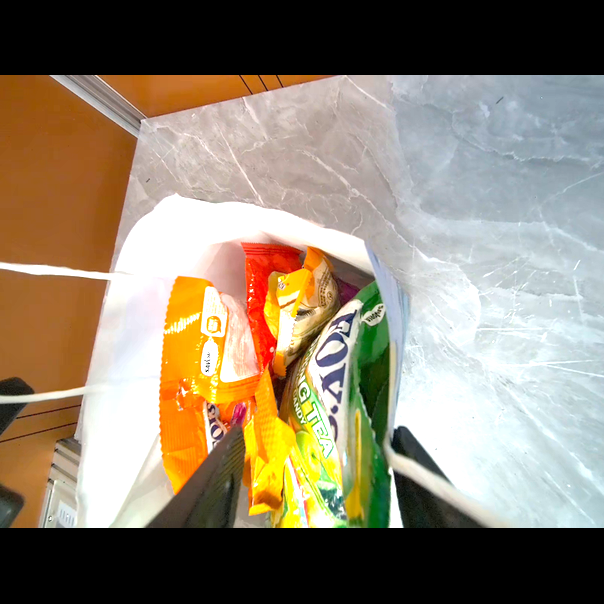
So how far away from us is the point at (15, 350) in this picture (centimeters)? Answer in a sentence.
The point at (15, 350) appears at a camera distance of 52.8cm.
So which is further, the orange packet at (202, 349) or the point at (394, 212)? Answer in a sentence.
Of the orange packet at (202, 349) and the point at (394, 212), the one with the larger depth is the point at (394, 212).
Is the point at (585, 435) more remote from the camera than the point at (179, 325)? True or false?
true
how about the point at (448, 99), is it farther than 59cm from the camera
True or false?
false
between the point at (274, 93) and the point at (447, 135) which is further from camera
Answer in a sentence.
In this photo, of the point at (274, 93) and the point at (447, 135), the more distant one is the point at (274, 93).
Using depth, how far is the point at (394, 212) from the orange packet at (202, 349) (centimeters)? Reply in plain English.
Straight-line distance, the point at (394, 212) to the orange packet at (202, 349): 31.3cm.
